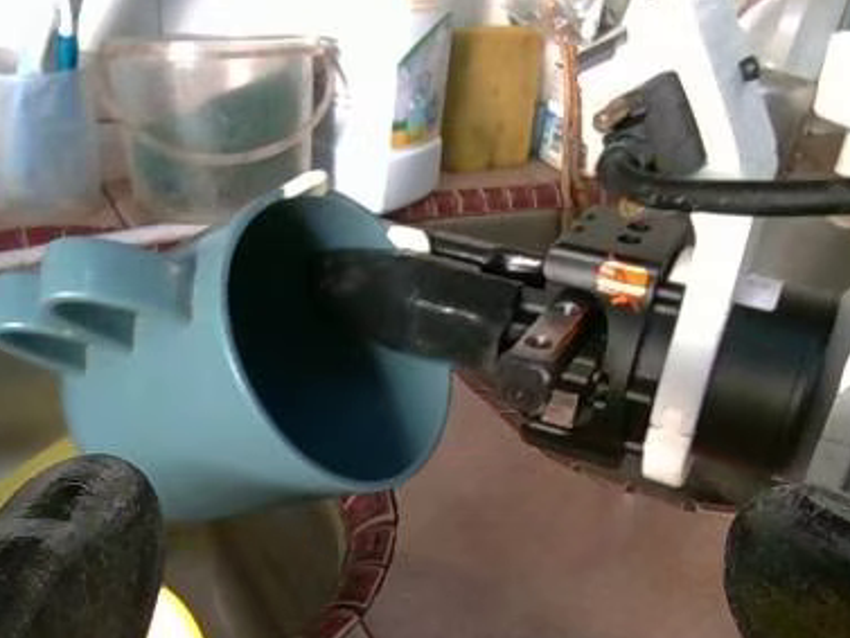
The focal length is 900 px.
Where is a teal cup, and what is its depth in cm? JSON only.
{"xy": [201, 357], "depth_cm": 19.5}
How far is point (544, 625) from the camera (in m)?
0.277
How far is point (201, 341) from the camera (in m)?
0.194
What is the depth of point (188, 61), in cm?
44.4
